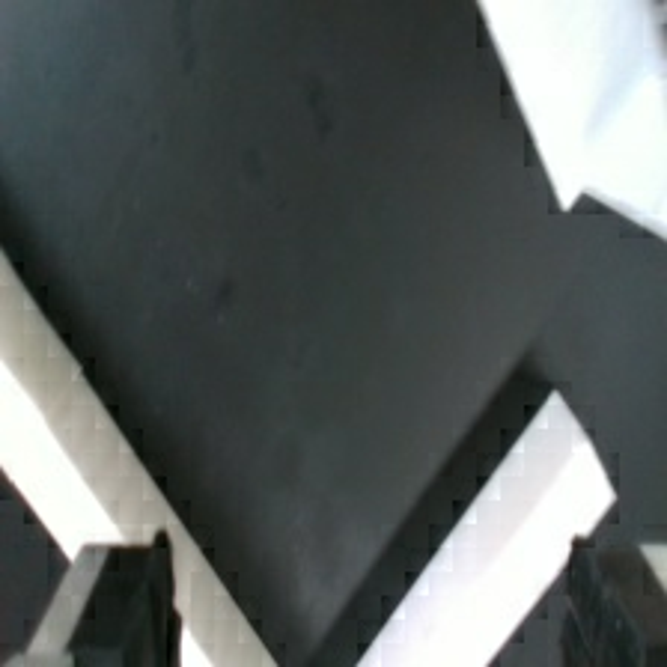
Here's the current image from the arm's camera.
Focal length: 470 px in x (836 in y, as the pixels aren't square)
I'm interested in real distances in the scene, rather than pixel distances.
<question>Measure how far the spot at pixel (305, 635) and the spot at pixel (555, 323) are from each other.</question>
<answer>14.6 cm</answer>
<question>dist the spot at pixel (287, 260) to the spot at pixel (4, 293)?</question>
<answer>11.5 cm</answer>
<question>Tell me how far into the scene the spot at pixel (4, 293) sits, measured from the camera.</question>
<answer>19.2 cm</answer>
<question>How far from the camera would you say the spot at pixel (385, 299) is?</question>
<answer>20.7 cm</answer>
<question>how far away is the spot at pixel (385, 299) from the spot at pixel (230, 311)</question>
<answer>6.8 cm</answer>
<question>Between the spot at pixel (305, 635) and the spot at pixel (287, 260), which is at greater depth?</question>
<answer>The spot at pixel (305, 635)</answer>
